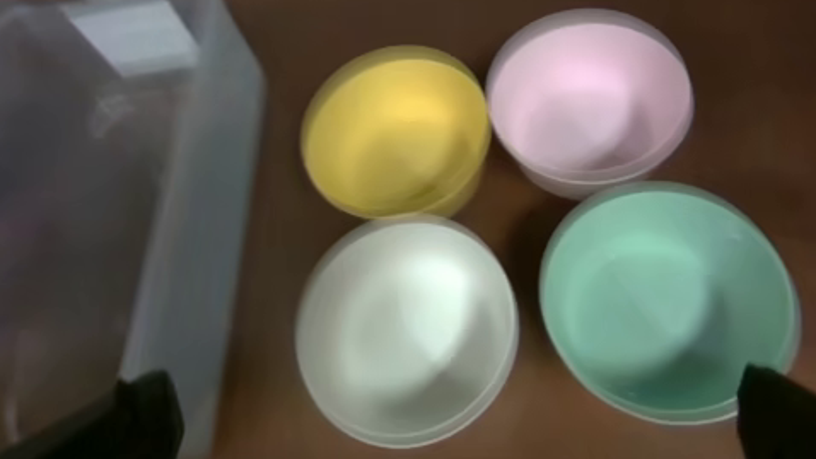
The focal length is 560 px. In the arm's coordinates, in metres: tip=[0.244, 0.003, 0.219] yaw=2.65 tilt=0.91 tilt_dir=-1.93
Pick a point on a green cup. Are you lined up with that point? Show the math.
Green cup: pixel (668, 292)
Spot straight below the gripper: (520, 452)
Offset right in the image ~ 0.089 m
Offset up in the image ~ 0.084 m
Image right, in the arm's axes = (cos(yaw), sin(yaw)) = (cos(2.65), sin(2.65)) = (-0.882, 0.472)
Image up, in the arm's axes = (-sin(yaw), cos(yaw)) = (-0.472, -0.882)
Move = offset right * image right + offset up * image up = 0.089 * (-0.882, 0.472) + 0.084 * (-0.472, -0.882) = (-0.118, -0.032) m
New position = tip + move = (0.244, 0.003) + (-0.118, -0.032) = (0.126, -0.029) m
Distance to move = sqrt((-0.118)**2 + (-0.032)**2) = 0.122 m
Lined up (within 0.02 m)? 0.122 >= 0.02, so no
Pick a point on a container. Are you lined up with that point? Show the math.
Container: pixel (407, 330)
Spot straight below the gripper: (520, 452)
Offset right in the image ~ -0.065 m
Offset up in the image ~ 0.068 m
Image right, in the arm's axes = (cos(yaw), sin(yaw)) = (cos(2.65), sin(2.65)) = (-0.882, 0.472)
Image up, in the arm's axes = (-sin(yaw), cos(yaw)) = (-0.472, -0.882)
Move = offset right * image right + offset up * image up = -0.065 * (-0.882, 0.472) + 0.068 * (-0.472, -0.882) = (0.025, -0.091) m
New position = tip + move = (0.244, 0.003) + (0.025, -0.091) = (0.269, -0.088) m
Distance to move = sqrt(0.025**2 + (-0.091)**2) = 0.094 m
Lined up (within 0.02 m)? 0.094 >= 0.02, so no
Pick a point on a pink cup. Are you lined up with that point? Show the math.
Pink cup: pixel (589, 81)
Spot straight below the gripper: (520, 452)
Offset right in the image ~ 0.061 m
Offset up in the image ~ 0.236 m
Image right, in the arm's axes = (cos(yaw), sin(yaw)) = (cos(2.65), sin(2.65)) = (-0.882, 0.472)
Image up, in the arm's axes = (-sin(yaw), cos(yaw)) = (-0.472, -0.882)
Move = offset right * image right + offset up * image up = 0.061 * (-0.882, 0.472) + 0.236 * (-0.472, -0.882) = (-0.165, -0.179) m
New position = tip + move = (0.244, 0.003) + (-0.165, -0.179) = (0.079, -0.176) m
Distance to move = sqrt((-0.165)**2 + (-0.179)**2) = 0.243 m
Lined up (within 0.02 m)? 0.243 >= 0.02, so no
